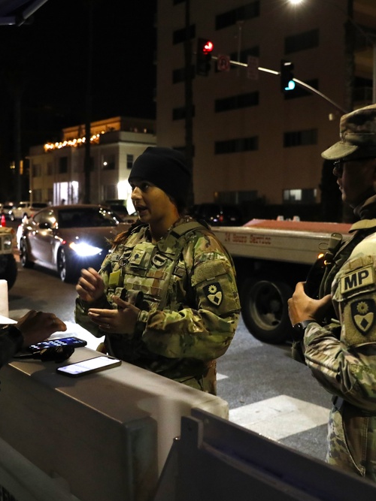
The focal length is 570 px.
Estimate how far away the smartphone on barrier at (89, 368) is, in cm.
203.5
